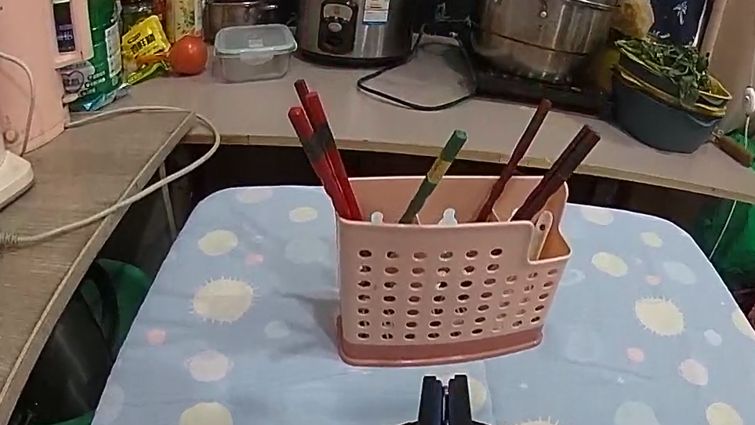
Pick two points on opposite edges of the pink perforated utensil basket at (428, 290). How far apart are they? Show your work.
Actual size ≈ 18.1 cm
Edge pixels: (339, 271), (565, 269)
Apparent size = √((565 − 339)² + (271 − 269)²) = 226 px
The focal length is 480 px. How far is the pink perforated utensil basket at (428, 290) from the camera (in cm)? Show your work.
Depth = focal length × actual size ÷ apparent size = 480 × 18.1 ÷ 226 = 38.4 cm
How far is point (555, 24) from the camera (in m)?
0.76
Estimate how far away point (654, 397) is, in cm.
40.6
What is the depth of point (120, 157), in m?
0.48
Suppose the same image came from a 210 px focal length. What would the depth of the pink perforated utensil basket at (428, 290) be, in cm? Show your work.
Depth = focal length × actual size ÷ apparent size = 210 × 18.1 ÷ 226 = 16.8 cm
